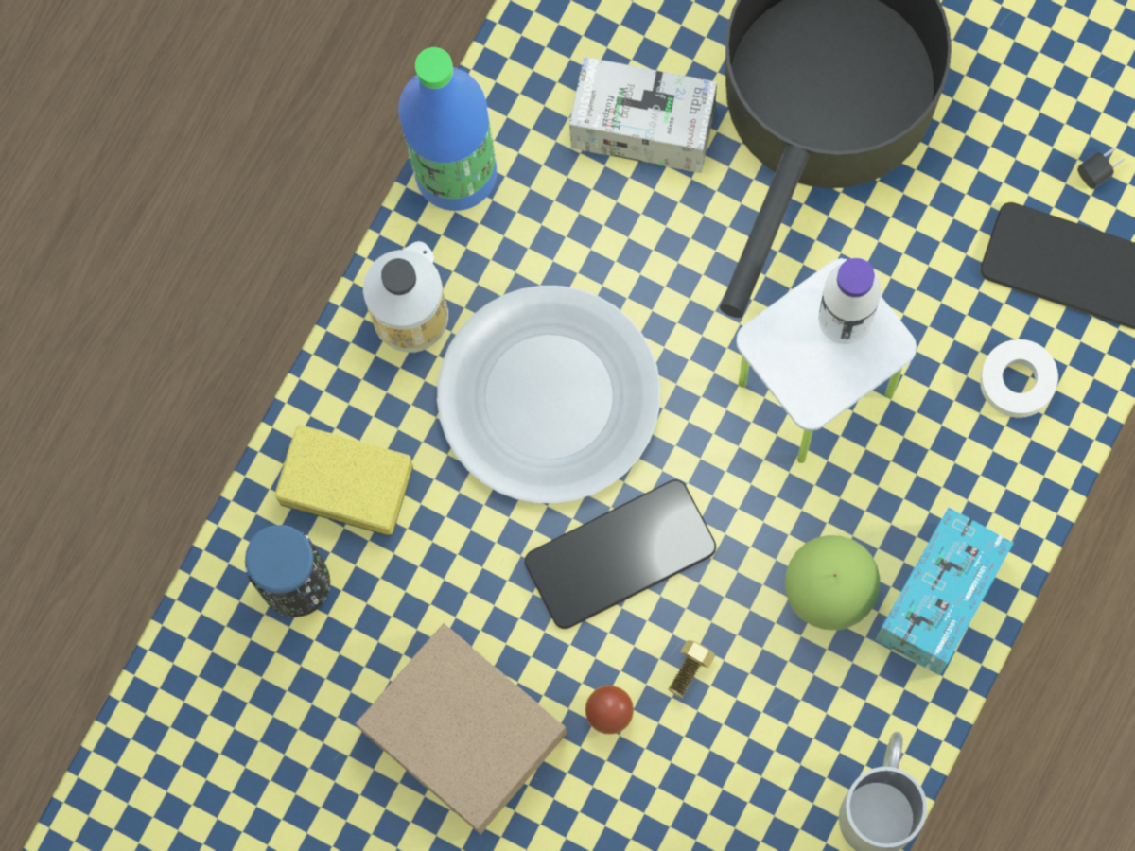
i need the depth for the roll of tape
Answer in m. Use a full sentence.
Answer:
From the lens, the roll of tape is about 2.80m away.
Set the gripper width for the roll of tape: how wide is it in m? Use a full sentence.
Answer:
In reality, the roll of tape is 0.07m wide.
